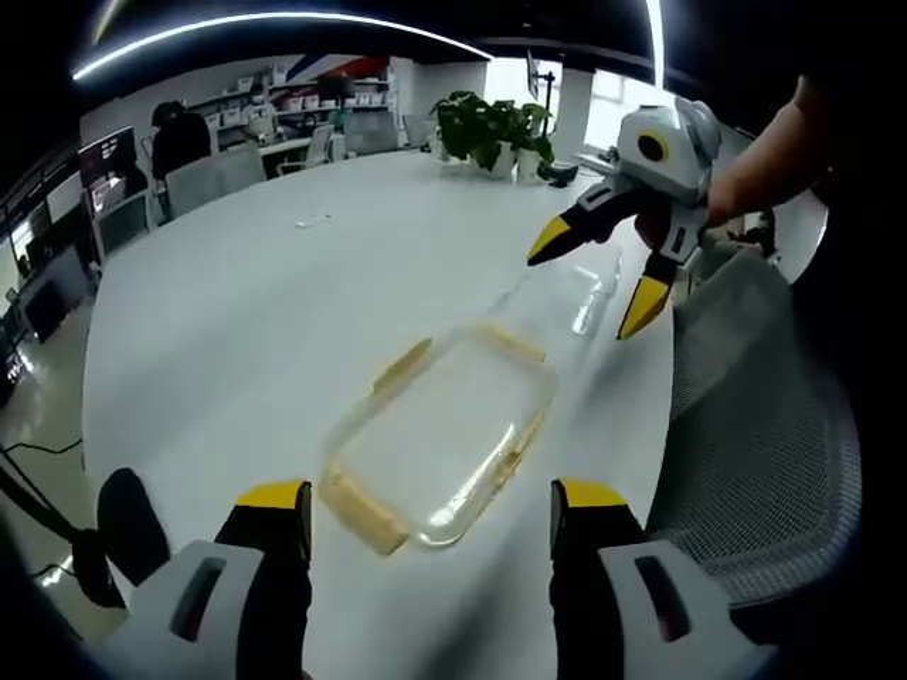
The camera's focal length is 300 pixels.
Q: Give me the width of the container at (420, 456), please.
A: 4 in
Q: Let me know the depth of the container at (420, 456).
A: 7 in
